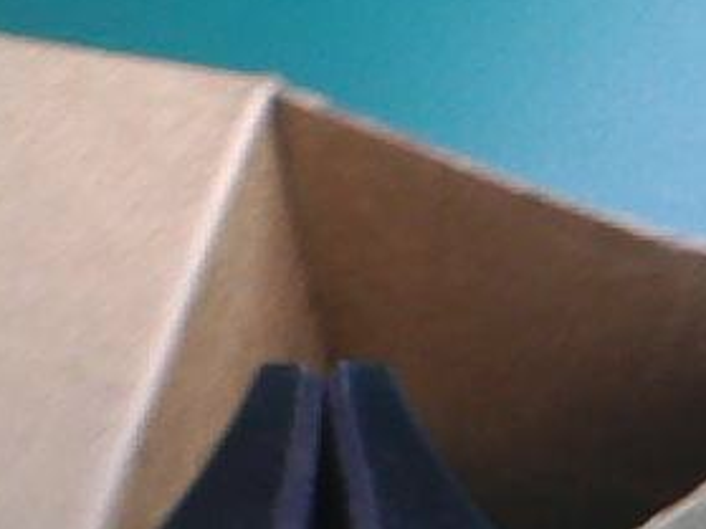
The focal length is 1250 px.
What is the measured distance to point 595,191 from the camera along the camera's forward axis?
378 millimetres

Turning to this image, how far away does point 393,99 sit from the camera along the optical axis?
39.2cm

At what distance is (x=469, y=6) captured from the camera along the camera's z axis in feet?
1.31

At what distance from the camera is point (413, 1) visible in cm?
40.2

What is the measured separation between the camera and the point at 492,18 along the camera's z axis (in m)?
0.40

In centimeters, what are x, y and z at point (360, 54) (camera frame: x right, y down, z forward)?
(0.3, -6.7, 39.7)

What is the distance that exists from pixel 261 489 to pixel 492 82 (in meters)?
0.31

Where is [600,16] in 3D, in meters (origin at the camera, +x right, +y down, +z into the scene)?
(0.079, -0.079, 0.396)

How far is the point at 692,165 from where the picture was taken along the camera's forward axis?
0.38 m

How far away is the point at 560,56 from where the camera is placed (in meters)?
0.39

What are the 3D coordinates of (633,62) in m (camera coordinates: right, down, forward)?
(0.088, -0.063, 0.390)

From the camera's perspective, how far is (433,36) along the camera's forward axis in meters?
0.40

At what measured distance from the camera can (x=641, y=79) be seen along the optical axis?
1.273ft
